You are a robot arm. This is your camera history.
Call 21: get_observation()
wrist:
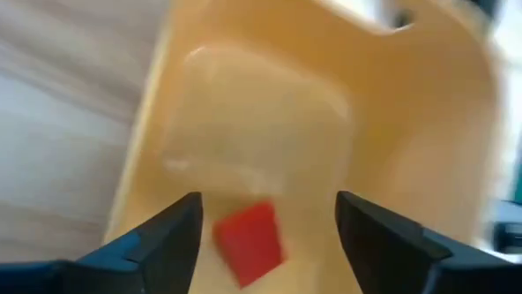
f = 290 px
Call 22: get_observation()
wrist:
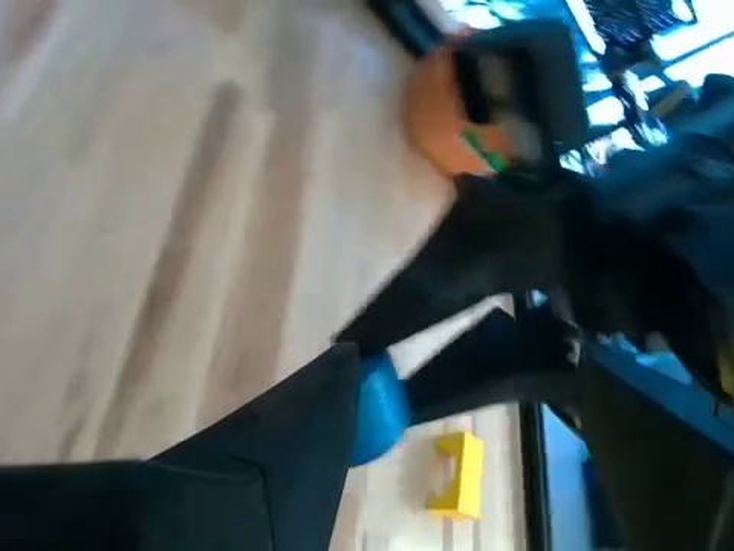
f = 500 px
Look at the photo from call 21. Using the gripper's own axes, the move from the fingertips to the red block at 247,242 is 0.01 metres left, 0.04 metres down and 0.03 metres forward.
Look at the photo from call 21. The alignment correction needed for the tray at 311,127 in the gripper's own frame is 0.03 metres right and 0.01 metres up.
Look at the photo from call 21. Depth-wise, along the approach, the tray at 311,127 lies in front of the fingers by 0.08 metres.
